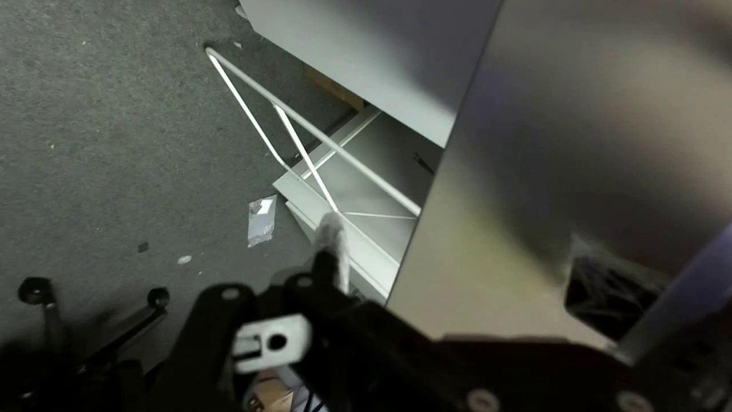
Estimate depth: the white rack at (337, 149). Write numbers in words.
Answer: Seventy-seven centimetres.
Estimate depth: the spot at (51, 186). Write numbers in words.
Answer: Eighty-one centimetres.
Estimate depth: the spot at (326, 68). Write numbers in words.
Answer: Eighty-one centimetres.
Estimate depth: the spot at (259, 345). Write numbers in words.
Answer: Eleven centimetres.
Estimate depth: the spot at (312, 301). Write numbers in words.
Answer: Eleven centimetres.
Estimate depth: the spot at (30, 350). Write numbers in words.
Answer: Ninety-six centimetres.
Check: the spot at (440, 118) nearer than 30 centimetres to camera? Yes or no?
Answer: No.
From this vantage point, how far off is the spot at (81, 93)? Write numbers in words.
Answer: Seventy-six centimetres.
